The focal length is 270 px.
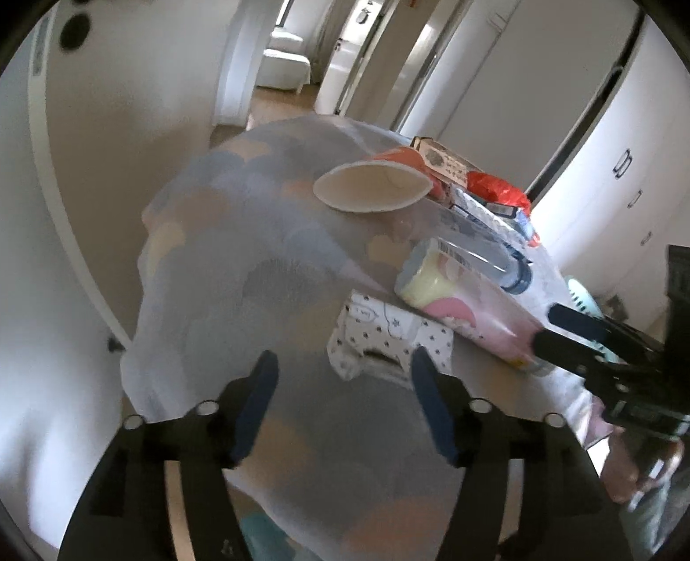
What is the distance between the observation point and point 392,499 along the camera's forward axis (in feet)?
0.365

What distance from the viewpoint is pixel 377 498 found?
0.110 m

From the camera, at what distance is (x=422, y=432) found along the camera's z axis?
0.143m

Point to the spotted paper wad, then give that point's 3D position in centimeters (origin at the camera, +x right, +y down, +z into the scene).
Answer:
(385, 339), at (2.6, 3.7, 16.7)

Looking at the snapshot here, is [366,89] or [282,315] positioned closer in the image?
[282,315]

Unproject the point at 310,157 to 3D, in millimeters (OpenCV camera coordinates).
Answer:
(-38, -138, 277)

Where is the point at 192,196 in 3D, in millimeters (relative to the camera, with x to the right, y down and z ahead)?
(-123, -69, 186)

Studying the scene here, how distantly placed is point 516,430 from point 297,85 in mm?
3807

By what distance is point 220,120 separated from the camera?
5.701ft

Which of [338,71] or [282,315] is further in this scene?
[338,71]

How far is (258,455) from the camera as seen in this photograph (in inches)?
4.20

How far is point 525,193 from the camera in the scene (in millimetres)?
646

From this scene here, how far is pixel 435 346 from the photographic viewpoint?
6.99 inches

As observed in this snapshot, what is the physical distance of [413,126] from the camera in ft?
3.214

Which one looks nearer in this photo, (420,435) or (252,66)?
(420,435)

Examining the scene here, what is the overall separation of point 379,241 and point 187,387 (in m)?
0.183

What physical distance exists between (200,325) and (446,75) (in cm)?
117.2

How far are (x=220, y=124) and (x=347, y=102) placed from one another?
41.73 inches
